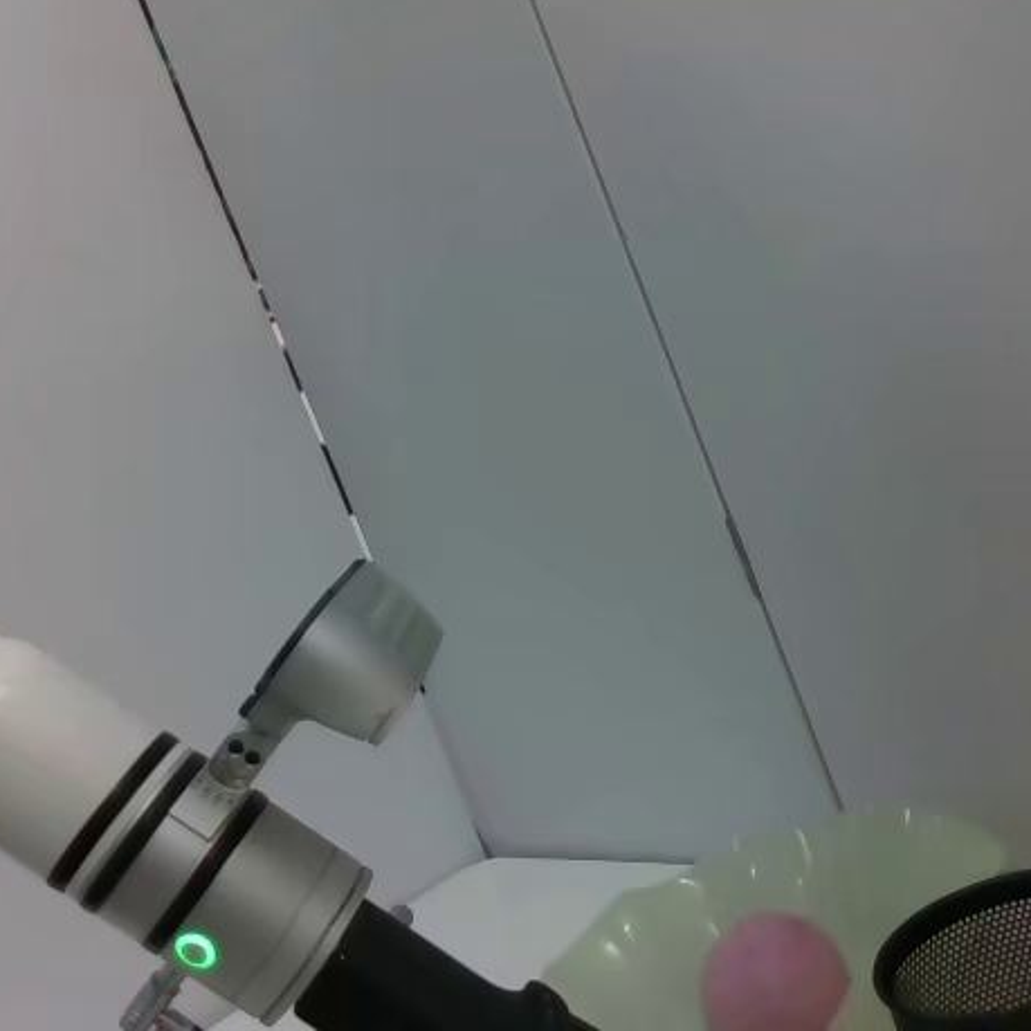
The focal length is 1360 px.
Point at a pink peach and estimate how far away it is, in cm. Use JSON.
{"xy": [776, 969], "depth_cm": 55.8}
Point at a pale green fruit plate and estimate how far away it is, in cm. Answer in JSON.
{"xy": [892, 861], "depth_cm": 64.0}
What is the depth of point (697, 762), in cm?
82.7
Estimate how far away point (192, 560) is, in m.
0.96
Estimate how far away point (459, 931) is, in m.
0.91
